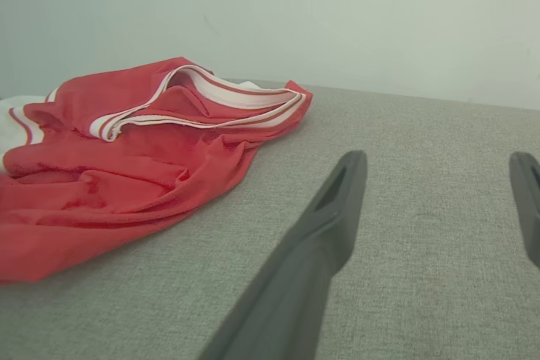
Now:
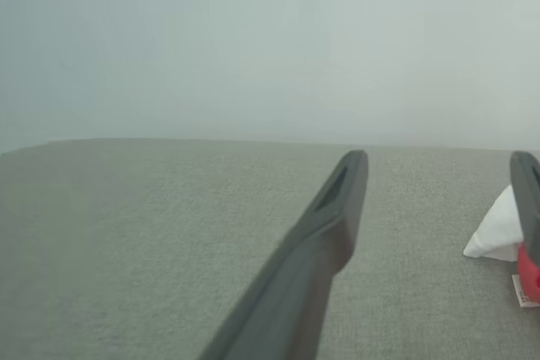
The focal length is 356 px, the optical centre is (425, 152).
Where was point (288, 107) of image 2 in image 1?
[374, 69]
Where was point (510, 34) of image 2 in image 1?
out of view
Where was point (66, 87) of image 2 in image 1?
[196, 42]
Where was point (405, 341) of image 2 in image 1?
[495, 217]
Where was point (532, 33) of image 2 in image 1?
out of view
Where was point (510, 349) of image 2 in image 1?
out of view
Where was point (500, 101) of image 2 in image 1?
out of view
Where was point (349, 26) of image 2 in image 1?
out of view
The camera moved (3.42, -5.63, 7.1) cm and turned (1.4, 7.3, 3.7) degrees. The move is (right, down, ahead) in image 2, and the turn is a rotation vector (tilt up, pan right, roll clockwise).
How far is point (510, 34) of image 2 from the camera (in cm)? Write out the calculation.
Same point in image 1: out of view, so can't triangulate
Estimated depth ≈ 55.9 cm
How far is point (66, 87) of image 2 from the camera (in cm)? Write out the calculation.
Same point in image 1: (196, 42)
Lens distortion: too large to triangulate
Estimated depth ≈ 49.0 cm
